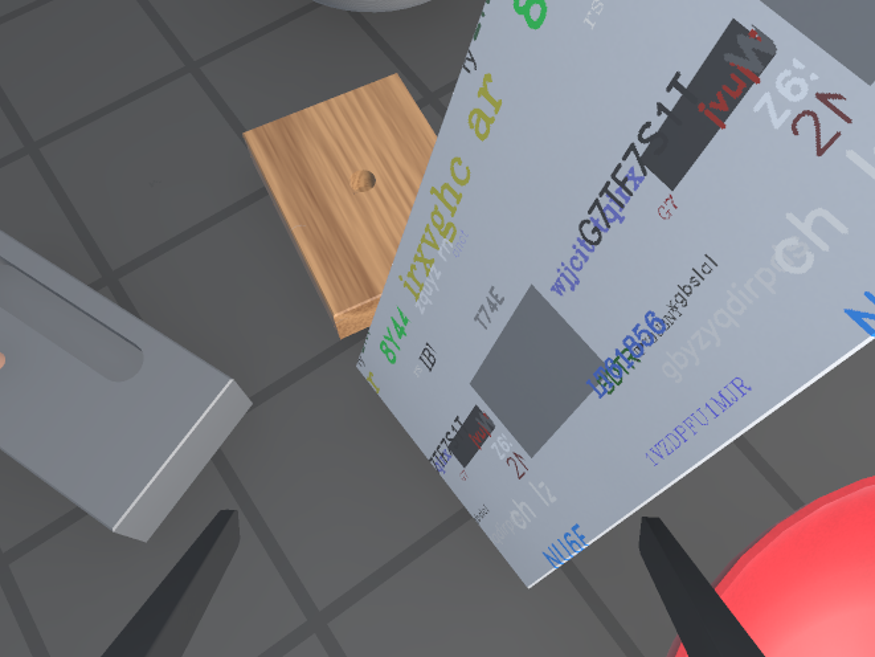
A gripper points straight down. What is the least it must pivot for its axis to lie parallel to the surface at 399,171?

90°

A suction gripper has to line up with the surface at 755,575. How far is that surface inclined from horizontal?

52°

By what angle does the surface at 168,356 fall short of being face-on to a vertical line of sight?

0°

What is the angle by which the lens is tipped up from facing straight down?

24°

